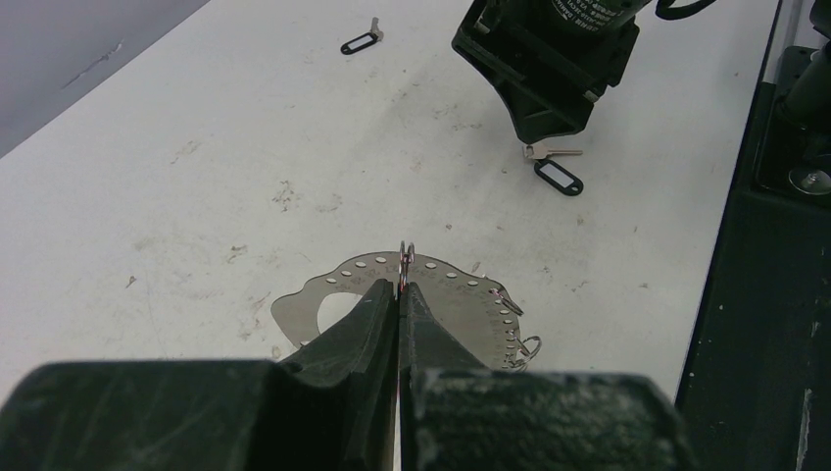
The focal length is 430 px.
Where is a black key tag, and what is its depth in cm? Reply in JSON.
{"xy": [561, 179], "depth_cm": 37.1}
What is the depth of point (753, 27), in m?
0.452
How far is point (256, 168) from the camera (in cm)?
42.7
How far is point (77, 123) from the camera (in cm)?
50.0
